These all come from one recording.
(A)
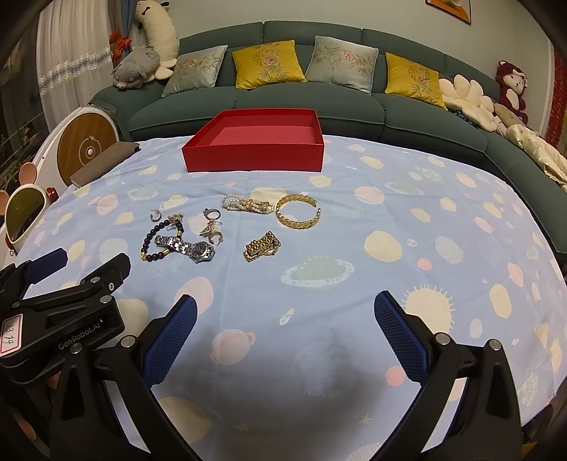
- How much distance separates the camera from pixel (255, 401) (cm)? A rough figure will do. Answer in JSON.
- {"value_cm": 13}
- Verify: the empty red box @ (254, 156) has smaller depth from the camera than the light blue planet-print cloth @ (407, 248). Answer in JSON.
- {"value": false}
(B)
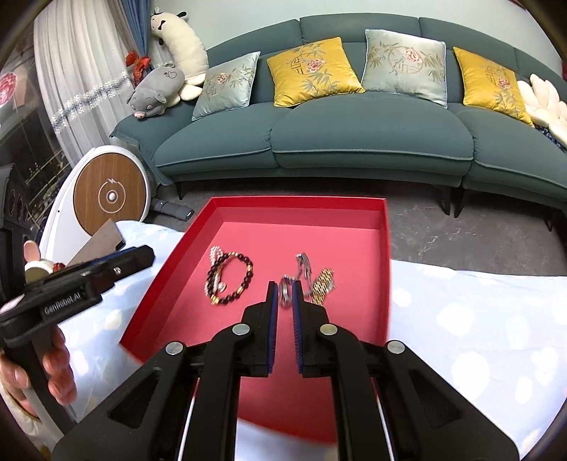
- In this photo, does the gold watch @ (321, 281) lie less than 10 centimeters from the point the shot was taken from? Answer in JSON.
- {"value": false}
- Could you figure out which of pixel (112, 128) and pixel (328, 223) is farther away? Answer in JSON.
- {"value": "pixel (112, 128)"}
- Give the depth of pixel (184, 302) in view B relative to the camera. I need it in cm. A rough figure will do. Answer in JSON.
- {"value_cm": 24}
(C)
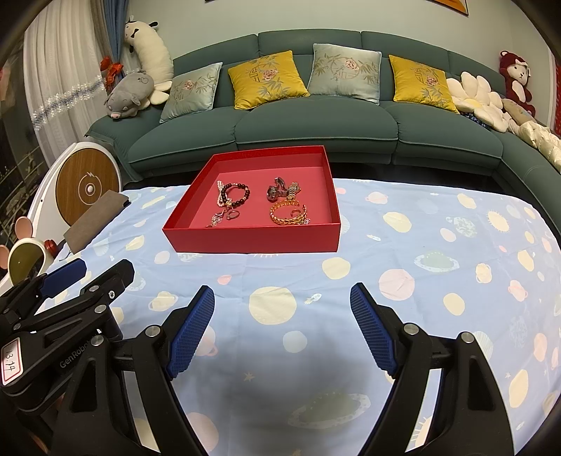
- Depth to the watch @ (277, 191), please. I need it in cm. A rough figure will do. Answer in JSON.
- {"value_cm": 37}
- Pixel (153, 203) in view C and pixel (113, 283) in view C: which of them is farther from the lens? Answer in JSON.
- {"value": "pixel (153, 203) in view C"}
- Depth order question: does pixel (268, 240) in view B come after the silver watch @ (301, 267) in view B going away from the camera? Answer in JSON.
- {"value": true}
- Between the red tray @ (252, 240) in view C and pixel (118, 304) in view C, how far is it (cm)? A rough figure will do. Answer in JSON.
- {"value_cm": 23}
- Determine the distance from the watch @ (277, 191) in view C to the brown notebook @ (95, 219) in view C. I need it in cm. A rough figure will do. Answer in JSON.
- {"value_cm": 46}
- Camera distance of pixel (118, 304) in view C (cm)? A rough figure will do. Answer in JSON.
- {"value_cm": 24}
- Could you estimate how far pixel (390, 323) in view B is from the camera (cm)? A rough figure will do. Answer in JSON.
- {"value_cm": 18}
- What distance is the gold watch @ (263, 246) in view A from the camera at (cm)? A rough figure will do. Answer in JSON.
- {"value_cm": 24}
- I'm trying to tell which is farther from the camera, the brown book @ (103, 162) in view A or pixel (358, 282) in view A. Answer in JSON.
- {"value": "brown book @ (103, 162) in view A"}
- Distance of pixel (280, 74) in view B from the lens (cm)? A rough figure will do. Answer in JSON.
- {"value_cm": 87}
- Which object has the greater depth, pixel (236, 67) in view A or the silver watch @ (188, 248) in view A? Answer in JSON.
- {"value": "pixel (236, 67) in view A"}
